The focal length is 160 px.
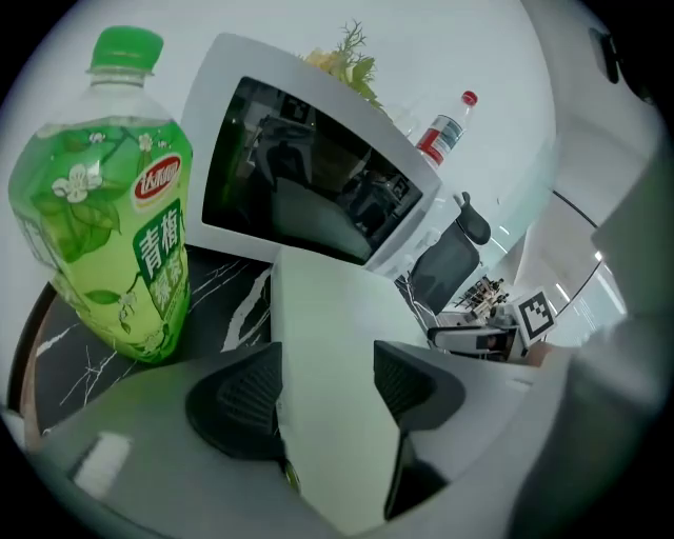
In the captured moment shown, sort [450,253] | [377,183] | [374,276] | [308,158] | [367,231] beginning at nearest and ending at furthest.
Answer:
1. [308,158]
2. [377,183]
3. [367,231]
4. [374,276]
5. [450,253]

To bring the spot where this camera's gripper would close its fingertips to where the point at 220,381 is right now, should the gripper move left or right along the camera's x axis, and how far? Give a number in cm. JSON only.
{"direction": "left", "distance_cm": 5.0}

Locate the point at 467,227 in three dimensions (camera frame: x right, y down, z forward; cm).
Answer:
(70.0, -21.1, 69.2)

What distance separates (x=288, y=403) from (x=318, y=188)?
8.42 inches

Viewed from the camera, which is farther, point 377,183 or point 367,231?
point 367,231

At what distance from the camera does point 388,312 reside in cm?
23.8

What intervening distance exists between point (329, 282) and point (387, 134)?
197mm

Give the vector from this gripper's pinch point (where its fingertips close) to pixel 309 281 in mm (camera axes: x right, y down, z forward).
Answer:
(-40, -36, 79)

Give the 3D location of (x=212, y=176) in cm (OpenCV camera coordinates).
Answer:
(-13.1, -9.7, 13.0)

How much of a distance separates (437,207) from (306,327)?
262mm

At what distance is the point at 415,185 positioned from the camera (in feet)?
0.669

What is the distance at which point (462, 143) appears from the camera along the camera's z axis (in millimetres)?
458

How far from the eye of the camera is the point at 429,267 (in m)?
0.707

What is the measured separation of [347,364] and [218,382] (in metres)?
0.123

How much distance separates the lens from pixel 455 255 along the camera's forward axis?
0.723 m

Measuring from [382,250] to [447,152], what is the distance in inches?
9.36

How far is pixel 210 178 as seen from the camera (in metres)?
0.130

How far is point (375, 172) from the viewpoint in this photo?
0.592 ft

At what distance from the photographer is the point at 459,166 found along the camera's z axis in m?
0.540

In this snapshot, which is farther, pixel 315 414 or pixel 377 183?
pixel 377 183

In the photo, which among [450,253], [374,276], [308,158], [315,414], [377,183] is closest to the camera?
[315,414]

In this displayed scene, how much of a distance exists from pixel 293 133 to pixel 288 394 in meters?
0.230

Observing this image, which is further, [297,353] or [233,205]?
[233,205]

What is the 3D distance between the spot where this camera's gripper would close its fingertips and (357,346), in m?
0.059

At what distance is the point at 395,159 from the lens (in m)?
0.171

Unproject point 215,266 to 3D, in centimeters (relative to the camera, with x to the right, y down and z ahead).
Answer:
(-16.2, -0.1, 18.5)

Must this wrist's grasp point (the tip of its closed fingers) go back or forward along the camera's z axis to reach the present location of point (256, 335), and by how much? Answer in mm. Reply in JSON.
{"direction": "forward", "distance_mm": 50}
